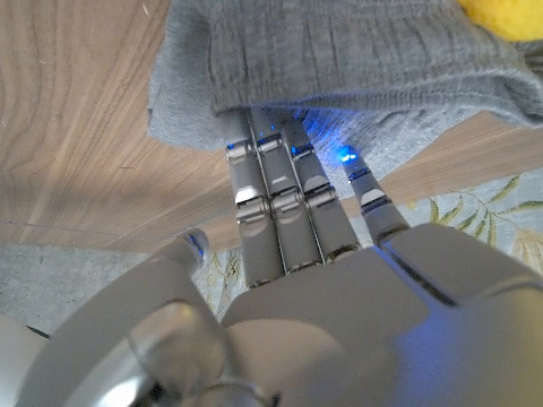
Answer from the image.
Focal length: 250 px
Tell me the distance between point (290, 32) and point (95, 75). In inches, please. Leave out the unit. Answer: 6.4
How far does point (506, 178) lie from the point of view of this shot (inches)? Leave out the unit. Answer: 15.9
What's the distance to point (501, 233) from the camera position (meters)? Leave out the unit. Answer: 0.393
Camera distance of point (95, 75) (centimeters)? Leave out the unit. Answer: 19.4
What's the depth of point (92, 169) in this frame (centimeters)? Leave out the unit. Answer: 32.6
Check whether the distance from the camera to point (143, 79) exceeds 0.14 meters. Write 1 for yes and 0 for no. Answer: 1
